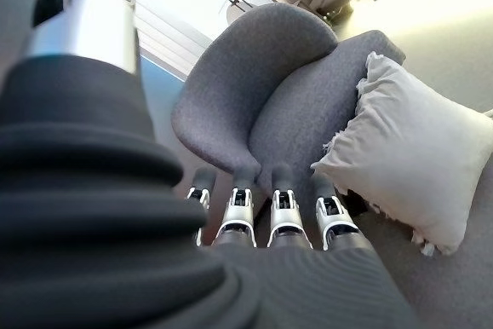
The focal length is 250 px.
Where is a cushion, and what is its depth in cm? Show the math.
Pixel: (415, 150)
Edges: (380, 209), (444, 98)
Apparent span = √((444 - 380)² + (209 - 98)²) = 128 px
Actual span ≈ 33.6 cm
Depth = focal length × actual span / apparent span = 250 × 33.6 / 128 = 65.6 cm
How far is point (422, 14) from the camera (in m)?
1.233
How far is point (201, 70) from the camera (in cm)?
121.8
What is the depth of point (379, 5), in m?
1.619
